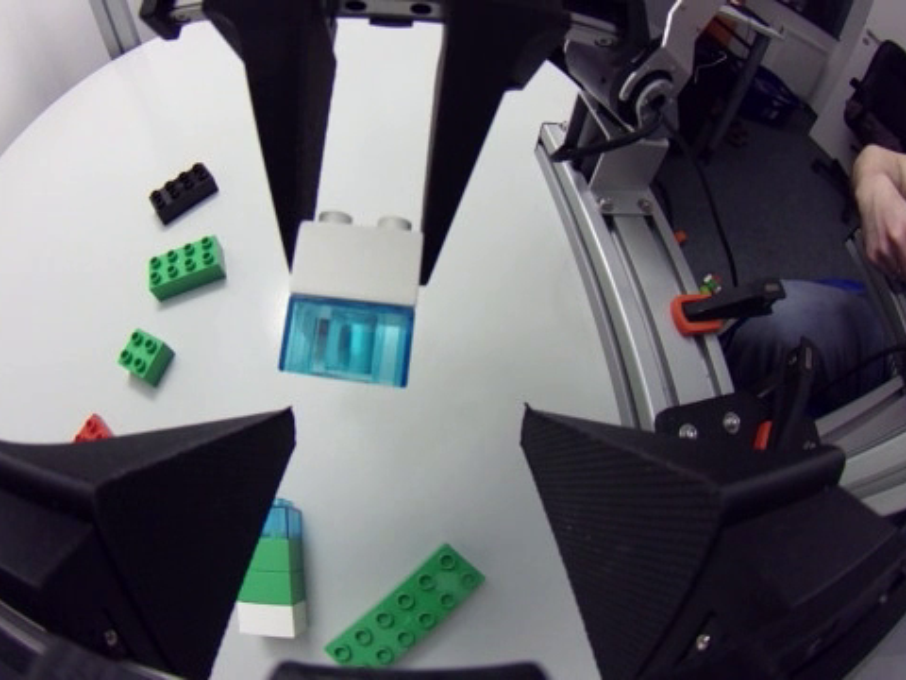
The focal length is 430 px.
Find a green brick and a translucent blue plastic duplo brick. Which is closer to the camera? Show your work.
Green brick: pixel (418, 605), depth ≈ 19.0 cm
Translucent blue plastic duplo brick: pixel (346, 339), depth ≈ 10.1 cm
Compare the depths: 10.1 < 19.0
Closer to the camera: translucent blue plastic duplo brick
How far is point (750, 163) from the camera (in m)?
1.489
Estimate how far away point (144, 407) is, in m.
0.266
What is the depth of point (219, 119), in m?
0.432
